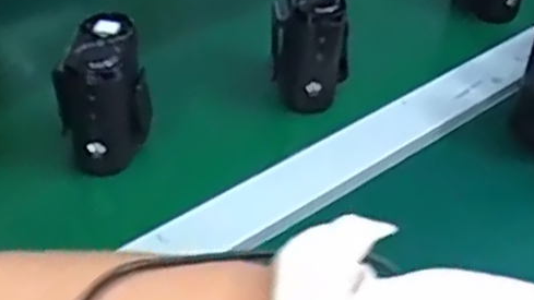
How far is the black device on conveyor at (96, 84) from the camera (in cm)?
51.8
